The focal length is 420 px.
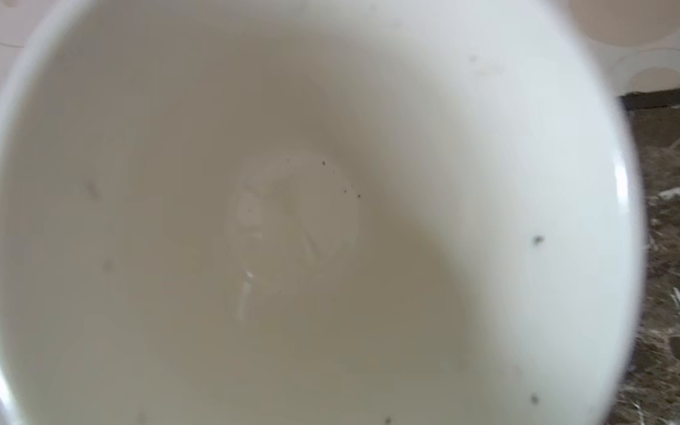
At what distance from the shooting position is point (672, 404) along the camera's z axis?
32.3cm

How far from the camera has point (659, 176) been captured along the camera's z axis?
41.3 centimetres

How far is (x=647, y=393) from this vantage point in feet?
1.104

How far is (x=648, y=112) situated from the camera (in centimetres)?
45.1

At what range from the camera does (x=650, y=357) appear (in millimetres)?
347

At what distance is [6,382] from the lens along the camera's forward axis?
6.0 centimetres

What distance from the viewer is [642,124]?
0.450 m
